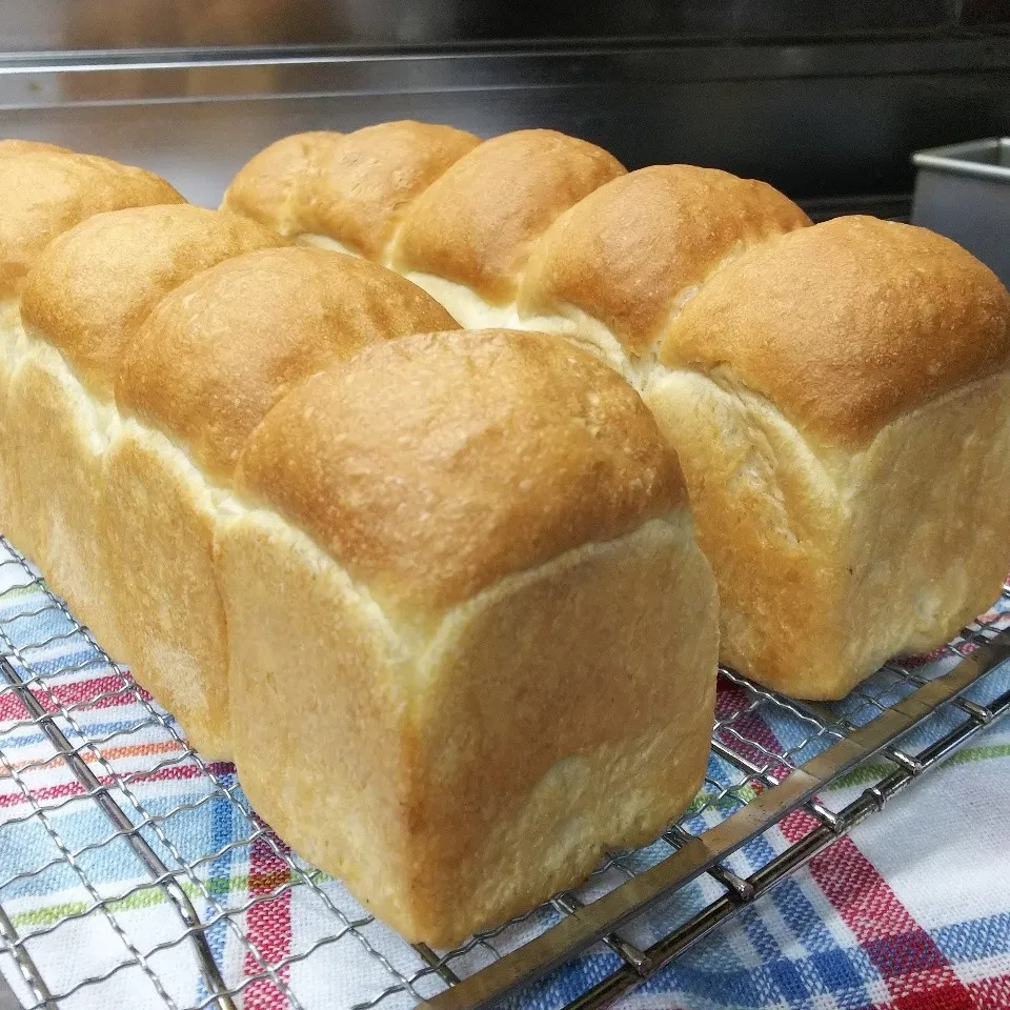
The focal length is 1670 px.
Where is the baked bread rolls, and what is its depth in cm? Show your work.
Location: (467, 626)
Edge pixels: (459, 331), (471, 929)
Size in pixels = √((471 - 459)² + (929 - 331)²) = 598 px
Actual size ≈ 15.0 cm
Depth = focal length · actual size / size in pixels = 1670 · 15.0 / 598 = 41.9 cm
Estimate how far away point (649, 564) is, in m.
0.43
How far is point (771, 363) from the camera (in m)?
0.50
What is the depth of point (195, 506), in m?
0.48
